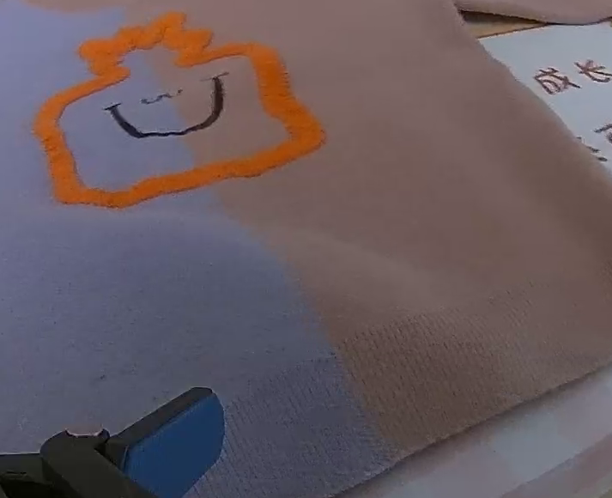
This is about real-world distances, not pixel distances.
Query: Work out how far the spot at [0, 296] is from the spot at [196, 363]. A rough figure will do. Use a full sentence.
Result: The spot at [0, 296] and the spot at [196, 363] sit about 0.09 metres from each other.
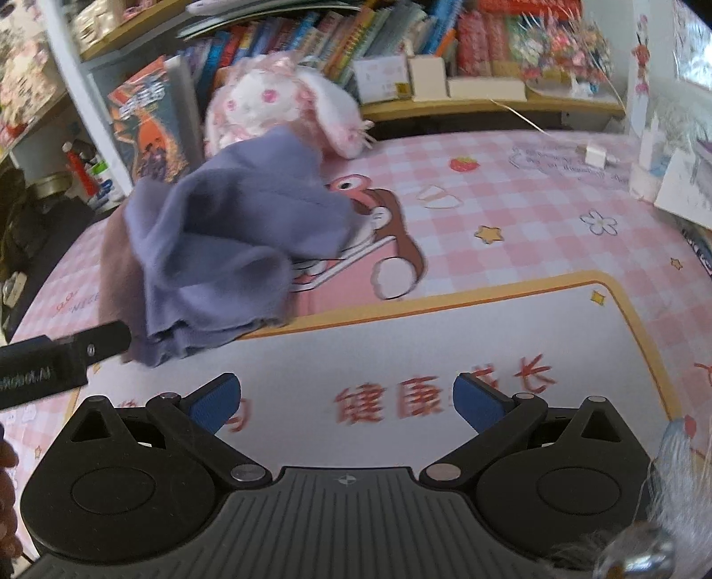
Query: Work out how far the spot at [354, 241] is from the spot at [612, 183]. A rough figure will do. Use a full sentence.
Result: The spot at [354, 241] and the spot at [612, 183] sit about 0.32 metres from each other.
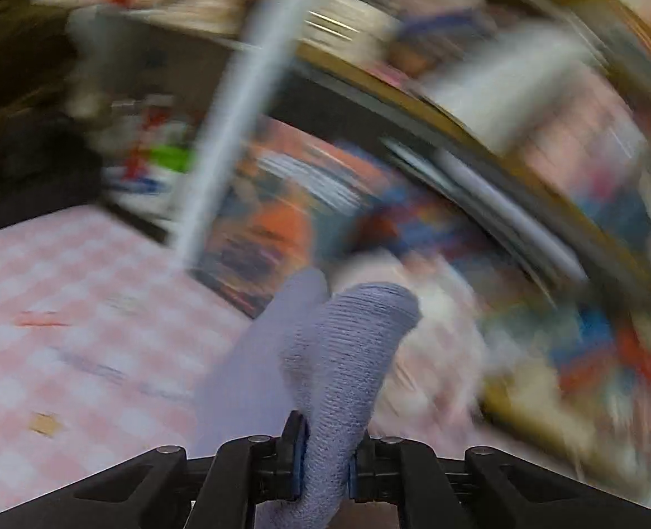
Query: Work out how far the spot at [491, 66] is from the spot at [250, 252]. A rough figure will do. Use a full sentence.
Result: The spot at [491, 66] and the spot at [250, 252] sit about 0.38 metres from each other.
